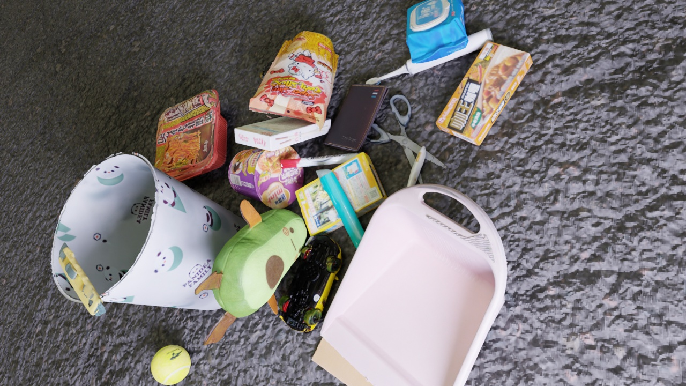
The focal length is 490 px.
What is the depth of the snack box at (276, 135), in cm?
84.8
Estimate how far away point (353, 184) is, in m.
0.79
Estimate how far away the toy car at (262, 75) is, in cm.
96.9
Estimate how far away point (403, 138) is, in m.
0.79
